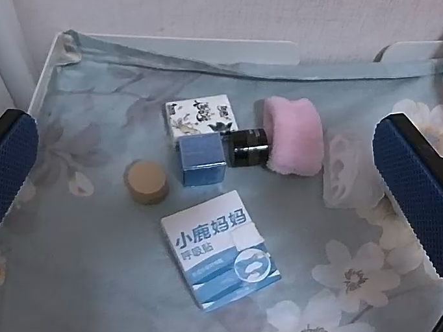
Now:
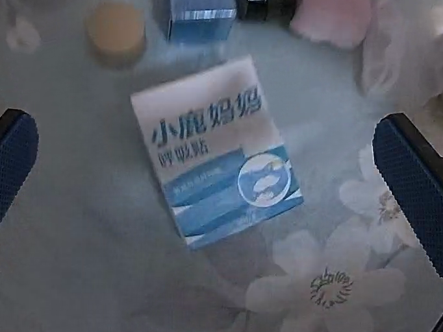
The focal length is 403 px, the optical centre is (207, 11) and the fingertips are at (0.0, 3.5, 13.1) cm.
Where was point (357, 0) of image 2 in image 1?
[311, 143]
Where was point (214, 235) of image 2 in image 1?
[221, 301]
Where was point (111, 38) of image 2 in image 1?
[143, 185]
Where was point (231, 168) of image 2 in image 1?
[229, 258]
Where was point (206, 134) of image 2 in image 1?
[211, 239]
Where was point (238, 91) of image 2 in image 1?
[230, 211]
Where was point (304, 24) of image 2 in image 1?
[275, 163]
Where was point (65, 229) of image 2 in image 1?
[118, 307]
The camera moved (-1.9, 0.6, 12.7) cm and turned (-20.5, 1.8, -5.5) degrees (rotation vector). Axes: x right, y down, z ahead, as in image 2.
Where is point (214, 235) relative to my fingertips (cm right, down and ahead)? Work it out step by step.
Match in image 1: (221, 301)
Lens distortion: too large to triangulate
Depth ≈ 19.7 cm
Right of the camera ≈ 0.4 cm
Down from the camera ≈ 12.3 cm
Offset = (right, down, depth) − fingertips = (0.4, 12.3, 19.7) − (0.0, 3.5, 13.1) = (0.4, 8.8, 6.6) cm
Is that point where the fingertips would close? no
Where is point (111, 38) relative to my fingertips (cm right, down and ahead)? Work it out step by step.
Match in image 1: (143, 185)
Lens distortion: too large to triangulate
Depth ≈ 22.9 cm
Right of the camera ≈ -5.6 cm
Down from the camera ≈ 1.6 cm
Offset = (right, down, depth) − fingertips = (-5.6, 1.6, 22.9) − (0.0, 3.5, 13.1) = (-5.6, -1.9, 9.8) cm
Is that point where the fingertips would close? no
